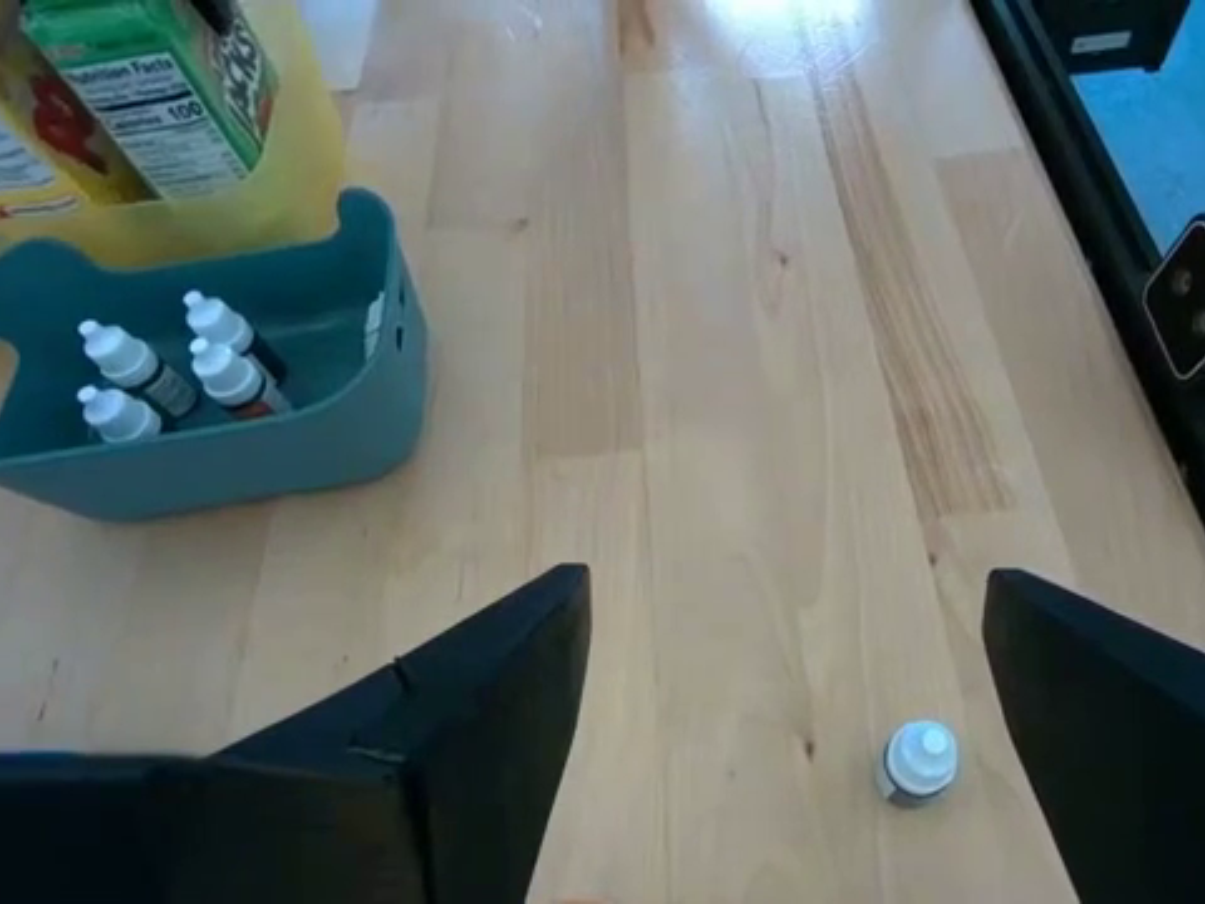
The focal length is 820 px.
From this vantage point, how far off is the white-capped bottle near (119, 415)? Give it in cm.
roughly 27.7 centimeters

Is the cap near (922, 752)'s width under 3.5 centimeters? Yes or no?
yes

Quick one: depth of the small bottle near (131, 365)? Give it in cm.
roughly 29.7 centimeters

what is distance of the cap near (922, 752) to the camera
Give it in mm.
roughly 205 millimeters

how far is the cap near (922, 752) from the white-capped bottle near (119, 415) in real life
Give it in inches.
roughly 11.1 inches

